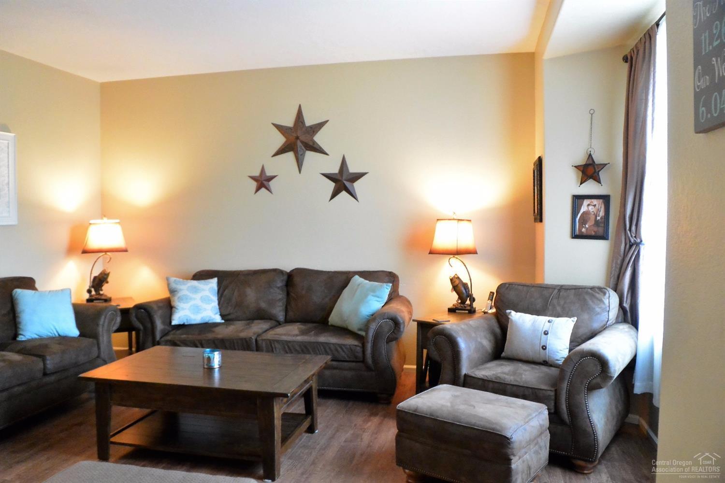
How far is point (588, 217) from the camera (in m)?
3.709
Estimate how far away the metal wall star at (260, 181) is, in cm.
508.6
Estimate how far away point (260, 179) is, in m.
5.067
